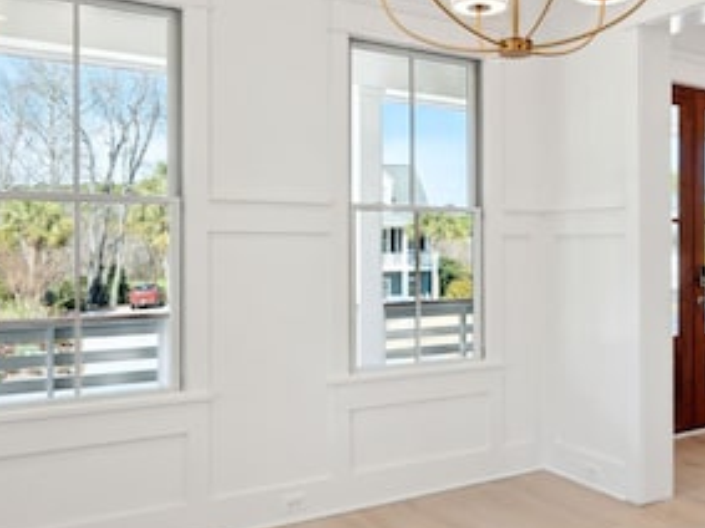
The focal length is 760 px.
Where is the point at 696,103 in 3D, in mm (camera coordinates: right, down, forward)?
(2463, -1148, 5123)

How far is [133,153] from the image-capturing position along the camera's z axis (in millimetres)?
3442

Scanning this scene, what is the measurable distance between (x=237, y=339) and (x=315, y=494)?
87 cm

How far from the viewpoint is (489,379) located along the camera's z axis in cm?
425

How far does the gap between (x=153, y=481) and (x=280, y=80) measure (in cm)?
189

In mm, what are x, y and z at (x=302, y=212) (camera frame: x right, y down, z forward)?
(-223, -249, 3704)

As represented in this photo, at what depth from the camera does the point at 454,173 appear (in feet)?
13.7

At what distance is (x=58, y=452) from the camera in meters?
3.29

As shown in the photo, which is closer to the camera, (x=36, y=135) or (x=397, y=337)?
(x=36, y=135)

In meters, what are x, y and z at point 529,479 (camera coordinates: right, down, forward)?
(1.01, 1.22, 4.24)

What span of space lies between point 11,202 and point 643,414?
10.1ft

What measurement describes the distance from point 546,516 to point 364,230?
1.69 metres

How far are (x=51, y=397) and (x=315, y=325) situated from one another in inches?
45.9

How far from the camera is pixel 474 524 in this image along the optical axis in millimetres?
3607

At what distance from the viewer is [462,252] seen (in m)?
4.20

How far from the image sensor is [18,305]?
10.7 feet

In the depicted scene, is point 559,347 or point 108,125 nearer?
point 108,125

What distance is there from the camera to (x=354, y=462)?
390 centimetres

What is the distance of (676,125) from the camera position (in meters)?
5.06

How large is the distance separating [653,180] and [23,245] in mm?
2967
